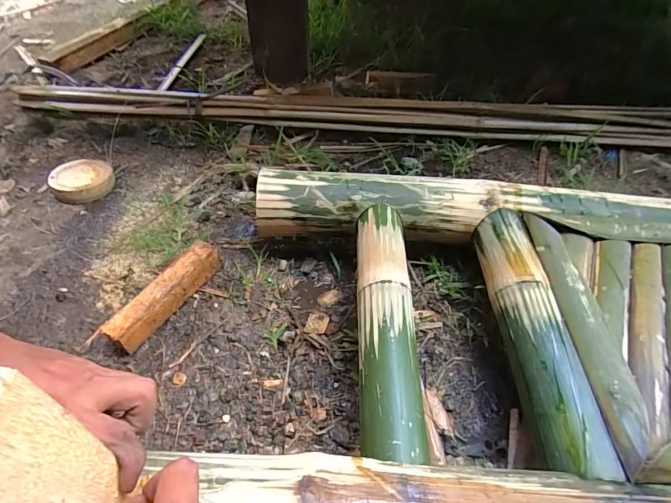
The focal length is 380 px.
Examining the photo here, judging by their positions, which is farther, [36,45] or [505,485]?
[36,45]

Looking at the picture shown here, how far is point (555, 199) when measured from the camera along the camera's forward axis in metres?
0.574

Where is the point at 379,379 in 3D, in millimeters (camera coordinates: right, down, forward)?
(44, 127, 377)

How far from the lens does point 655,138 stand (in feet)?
2.908

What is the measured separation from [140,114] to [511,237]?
79.1 cm

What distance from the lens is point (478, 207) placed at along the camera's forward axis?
555mm

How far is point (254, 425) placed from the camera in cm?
45.2

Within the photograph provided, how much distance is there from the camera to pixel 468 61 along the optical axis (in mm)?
1404

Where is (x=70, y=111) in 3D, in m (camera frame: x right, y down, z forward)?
(-0.561, -0.298, 0.808)

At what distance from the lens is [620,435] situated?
1.131ft

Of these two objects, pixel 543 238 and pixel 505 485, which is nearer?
pixel 505 485

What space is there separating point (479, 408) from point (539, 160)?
0.625 metres

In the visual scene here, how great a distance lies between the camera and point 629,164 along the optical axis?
33.73 inches

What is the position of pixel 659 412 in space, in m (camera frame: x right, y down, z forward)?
(0.316, 0.157, 0.371)

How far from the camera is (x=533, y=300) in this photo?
445 millimetres

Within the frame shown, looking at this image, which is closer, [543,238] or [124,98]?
[543,238]

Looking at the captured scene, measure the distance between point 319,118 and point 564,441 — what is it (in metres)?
0.741

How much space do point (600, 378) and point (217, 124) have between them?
0.823 meters

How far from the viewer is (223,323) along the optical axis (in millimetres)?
542

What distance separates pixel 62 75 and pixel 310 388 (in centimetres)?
106.7

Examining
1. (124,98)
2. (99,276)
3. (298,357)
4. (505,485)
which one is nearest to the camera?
(505,485)

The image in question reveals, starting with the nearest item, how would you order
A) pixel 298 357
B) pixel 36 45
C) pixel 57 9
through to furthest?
pixel 298 357 → pixel 36 45 → pixel 57 9

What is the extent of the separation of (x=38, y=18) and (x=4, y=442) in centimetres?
167.2
